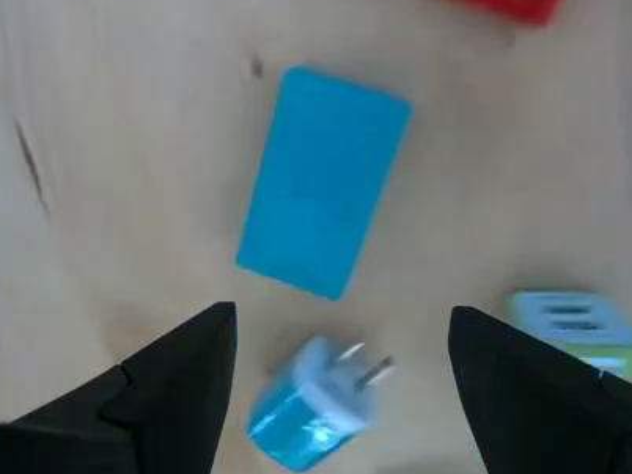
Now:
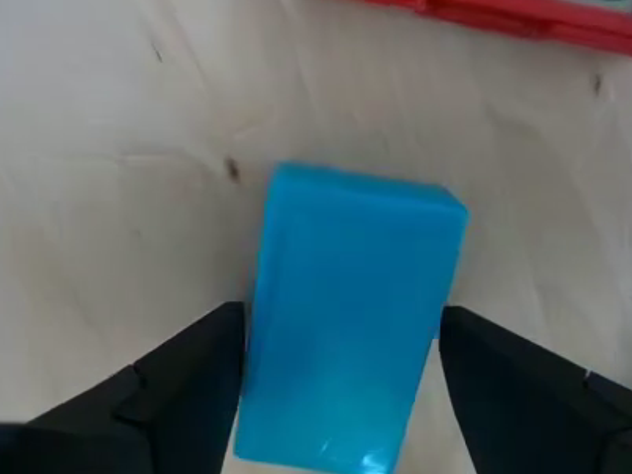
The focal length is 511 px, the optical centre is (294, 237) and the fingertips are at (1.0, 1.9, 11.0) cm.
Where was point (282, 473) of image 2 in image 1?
[264, 286]
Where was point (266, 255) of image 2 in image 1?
[276, 121]
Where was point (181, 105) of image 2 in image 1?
[231, 20]
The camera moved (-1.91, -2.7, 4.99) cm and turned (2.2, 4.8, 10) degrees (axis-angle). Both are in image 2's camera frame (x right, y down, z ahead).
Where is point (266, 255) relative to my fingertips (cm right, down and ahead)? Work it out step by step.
Match in image 1: (276, 121)
Lens distortion: small
With the camera's turn undone = (276, 121) rotated by (-2.2, -4.8, -10) degrees = (215, 149)
Disparity in y = 149 − 255 = -106 px
Pixels from centre = 149 − 237 = -88 px
Depth = (focal length × move down − pixels from centre × move ahead) / disparity = (511 × (-2.7) − (-88) × 4.99) / (-106) = (-1379.7 − (-439.12)) / (-106) = -940.58 / (-106) = 8.9 cm
Right of the camera = (x − centre x) × depth / focal length = (266 − 294) × 8.9 / 511 = -0.5 cm
Down from the camera = (y − centre y) × depth / focal length = (255 − 237) × 8.9 / 511 = 0.3 cm
From the fingertips = (right, down, depth) − fingertips = (-0.5, 0.3, 8.9) − (1.0, 1.9, 11.0) = (-1.5, -1.6, -2.1) cm
Between the fingers? no
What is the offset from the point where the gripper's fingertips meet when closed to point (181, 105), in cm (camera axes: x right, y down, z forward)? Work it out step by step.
Match in image 1: (231, 20)
Lens distortion: small
With the camera's turn undone = (231, 20) rotated by (-2.2, -4.8, -10) degrees = (153, 57)
Disparity in y = 57 − 105 = -48 px
Pixels from centre = 57 − 237 = -180 px
Depth = (focal length × move down − pixels from centre × move ahead) / disparity = (511 × (-2.7) − (-180) × 4.99) / (-48) = (-1379.7 − (-898.2)) / (-48) = -481.5 / (-48) = 10.0 cm
Right of the camera = (x − centre x) × depth / focal length = (181 − 294) × 10.0 / 511 = -2.2 cm
Down from the camera = (y − centre y) × depth / focal length = (105 − 237) × 10.0 / 511 = -2.6 cm
From the fingertips = (right, down, depth) − fingertips = (-2.2, -2.6, 10.0) − (1.0, 1.9, 11.0) = (-3.2, -4.5, -1.0) cm
Between the fingers? no
